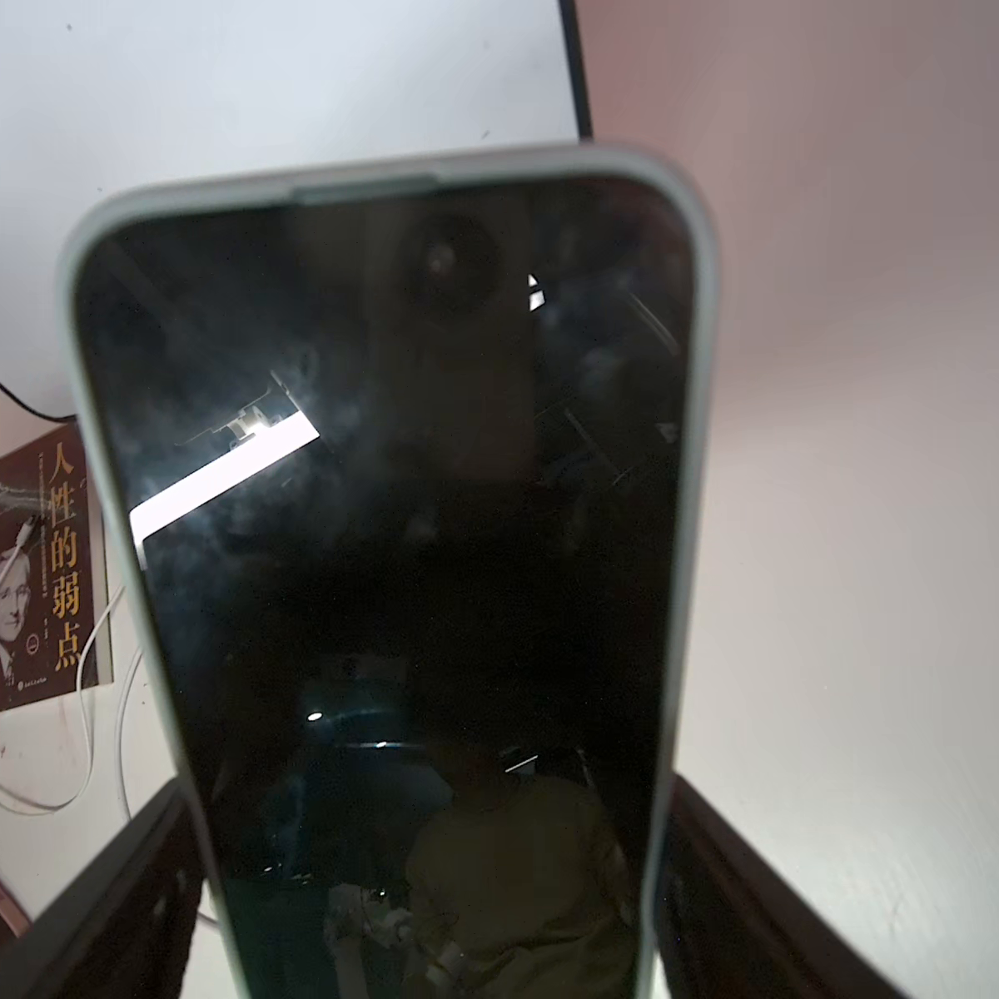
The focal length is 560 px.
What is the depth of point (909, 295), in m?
0.266
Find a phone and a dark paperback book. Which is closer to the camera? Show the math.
Phone: at (390, 365), depth: about 6.4 cm
Dark paperback book: at (41, 615), depth: about 45.7 cm
Depths: 6.4 < 45.7
Closer: phone
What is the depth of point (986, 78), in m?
0.267
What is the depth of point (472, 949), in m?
0.092
